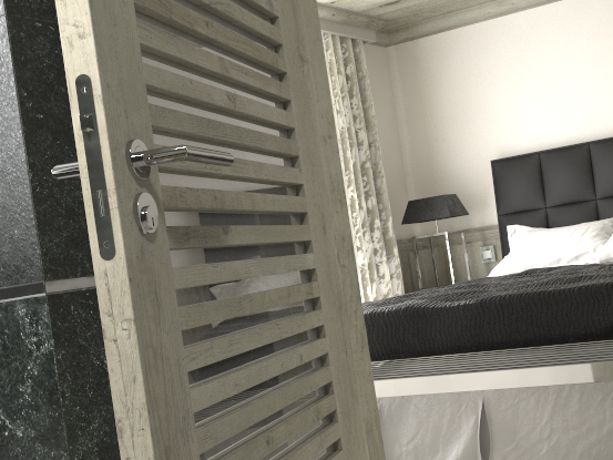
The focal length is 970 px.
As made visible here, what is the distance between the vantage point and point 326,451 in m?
2.22

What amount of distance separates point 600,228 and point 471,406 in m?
2.51

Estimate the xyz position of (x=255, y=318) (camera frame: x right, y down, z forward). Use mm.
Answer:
(-95, 173, 1944)

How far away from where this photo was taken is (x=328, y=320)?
2312 millimetres

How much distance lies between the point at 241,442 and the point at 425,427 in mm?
2656

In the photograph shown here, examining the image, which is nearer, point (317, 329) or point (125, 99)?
point (125, 99)

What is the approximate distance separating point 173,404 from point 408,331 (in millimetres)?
2951

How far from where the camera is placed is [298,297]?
7.01 feet

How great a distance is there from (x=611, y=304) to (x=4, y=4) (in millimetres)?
2581

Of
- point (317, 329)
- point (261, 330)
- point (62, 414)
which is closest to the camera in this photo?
point (261, 330)

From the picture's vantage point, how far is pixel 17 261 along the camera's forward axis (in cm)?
215

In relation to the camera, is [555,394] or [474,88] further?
[474,88]

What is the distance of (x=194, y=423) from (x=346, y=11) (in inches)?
222

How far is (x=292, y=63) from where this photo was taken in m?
2.35

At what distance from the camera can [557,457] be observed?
3.92 m

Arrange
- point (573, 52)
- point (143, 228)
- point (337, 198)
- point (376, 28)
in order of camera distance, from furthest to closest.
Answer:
1. point (376, 28)
2. point (573, 52)
3. point (337, 198)
4. point (143, 228)

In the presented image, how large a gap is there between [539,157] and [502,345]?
312 centimetres

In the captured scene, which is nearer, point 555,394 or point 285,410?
point 285,410

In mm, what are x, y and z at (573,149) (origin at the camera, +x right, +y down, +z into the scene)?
(1905, -584, 6759)

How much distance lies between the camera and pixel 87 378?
215 cm

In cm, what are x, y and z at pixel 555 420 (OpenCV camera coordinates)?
(103, 80, 392)

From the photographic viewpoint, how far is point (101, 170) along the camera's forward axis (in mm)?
1472

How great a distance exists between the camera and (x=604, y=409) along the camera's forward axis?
3.79m
